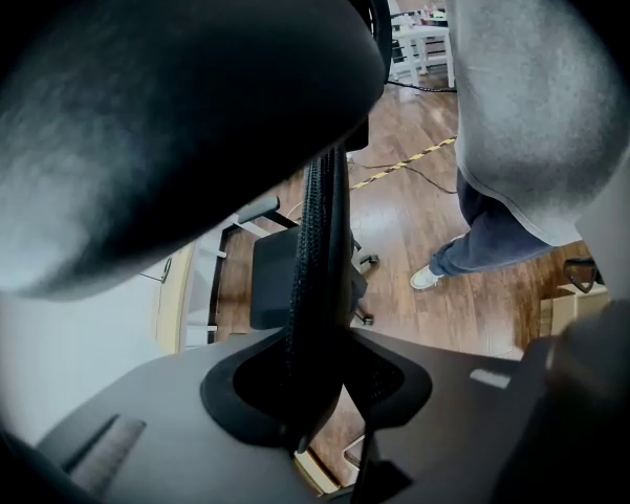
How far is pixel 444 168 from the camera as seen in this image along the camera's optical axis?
2.851ft

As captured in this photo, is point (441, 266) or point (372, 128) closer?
point (441, 266)

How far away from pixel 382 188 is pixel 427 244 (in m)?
0.527

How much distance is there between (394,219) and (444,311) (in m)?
0.626

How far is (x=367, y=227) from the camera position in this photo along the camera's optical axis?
1046 mm

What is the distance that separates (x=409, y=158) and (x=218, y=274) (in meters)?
2.269

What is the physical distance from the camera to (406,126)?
113.3 centimetres

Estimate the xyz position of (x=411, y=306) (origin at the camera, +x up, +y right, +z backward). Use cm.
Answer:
(-29.9, 53.0, -76.9)

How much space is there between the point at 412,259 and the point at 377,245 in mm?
228

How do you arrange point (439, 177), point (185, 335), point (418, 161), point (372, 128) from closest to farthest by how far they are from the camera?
1. point (185, 335)
2. point (439, 177)
3. point (418, 161)
4. point (372, 128)

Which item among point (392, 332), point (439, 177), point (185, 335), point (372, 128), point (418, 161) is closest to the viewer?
point (185, 335)

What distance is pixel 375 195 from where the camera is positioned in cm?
109.0

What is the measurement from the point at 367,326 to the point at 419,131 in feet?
5.352

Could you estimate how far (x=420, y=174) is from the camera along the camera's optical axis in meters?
0.954

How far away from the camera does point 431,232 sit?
82.5cm

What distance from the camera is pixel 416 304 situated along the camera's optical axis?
2.488ft

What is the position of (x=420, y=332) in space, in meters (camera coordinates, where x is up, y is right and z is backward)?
(-0.429, 0.565, -0.700)

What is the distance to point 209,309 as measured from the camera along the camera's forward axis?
151.2 cm

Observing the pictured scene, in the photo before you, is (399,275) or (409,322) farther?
(399,275)

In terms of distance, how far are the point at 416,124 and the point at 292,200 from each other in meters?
1.417

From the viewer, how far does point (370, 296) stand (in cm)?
90.1

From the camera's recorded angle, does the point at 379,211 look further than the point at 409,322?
Yes

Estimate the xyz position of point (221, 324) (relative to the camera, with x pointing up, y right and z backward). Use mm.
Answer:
(-791, -1015, -1486)
